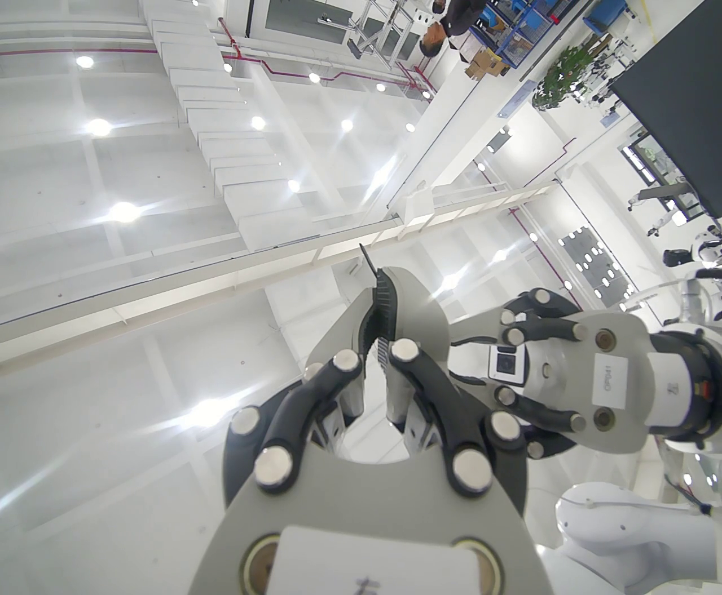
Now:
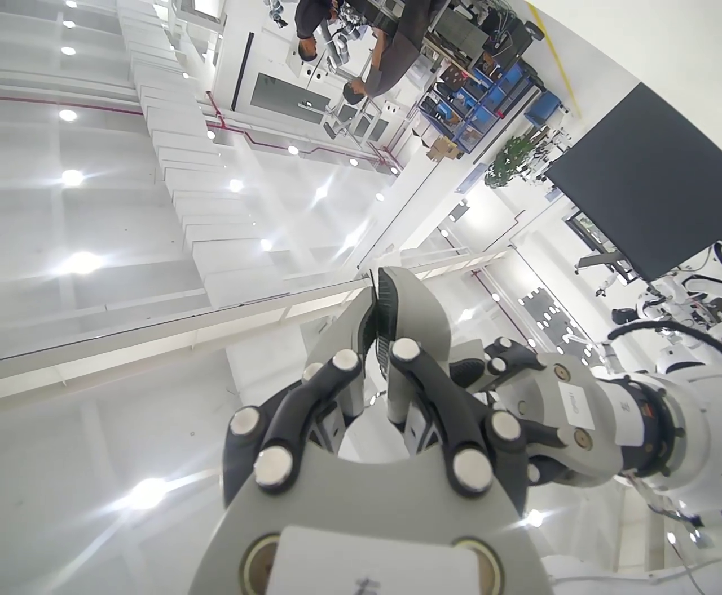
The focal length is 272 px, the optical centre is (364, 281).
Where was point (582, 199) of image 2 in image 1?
[652, 121]
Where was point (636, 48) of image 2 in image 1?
out of view
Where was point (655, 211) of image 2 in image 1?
out of view
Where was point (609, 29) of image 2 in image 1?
out of view
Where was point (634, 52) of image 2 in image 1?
out of view
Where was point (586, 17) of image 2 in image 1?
out of view
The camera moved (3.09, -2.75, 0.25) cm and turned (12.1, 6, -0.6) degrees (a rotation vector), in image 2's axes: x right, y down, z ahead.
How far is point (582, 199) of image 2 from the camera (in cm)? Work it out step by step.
Match in image 1: (652, 121)
Lens distortion: too large to triangulate
Estimated depth ≈ 128.1 cm
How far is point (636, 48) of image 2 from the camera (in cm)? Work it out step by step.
Match in image 1: out of view, so can't triangulate
Estimated depth ≈ 32.1 cm
